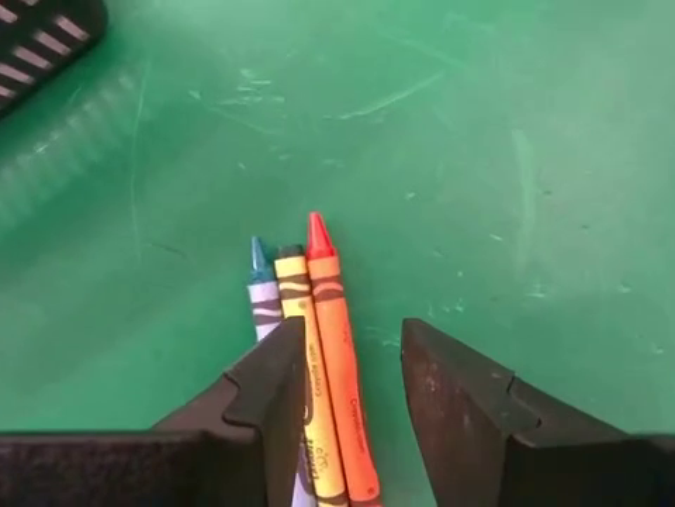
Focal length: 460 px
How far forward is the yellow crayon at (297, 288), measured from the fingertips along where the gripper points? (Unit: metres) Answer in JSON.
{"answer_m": 0.017}

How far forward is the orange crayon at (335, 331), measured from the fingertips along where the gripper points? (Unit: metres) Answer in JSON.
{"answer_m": 0.013}

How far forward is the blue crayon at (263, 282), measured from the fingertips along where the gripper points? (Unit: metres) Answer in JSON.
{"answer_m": 0.020}

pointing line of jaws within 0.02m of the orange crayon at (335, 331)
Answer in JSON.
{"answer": true}

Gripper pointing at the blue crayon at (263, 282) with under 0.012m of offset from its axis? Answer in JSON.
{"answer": false}

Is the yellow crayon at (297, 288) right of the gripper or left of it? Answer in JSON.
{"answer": "left"}

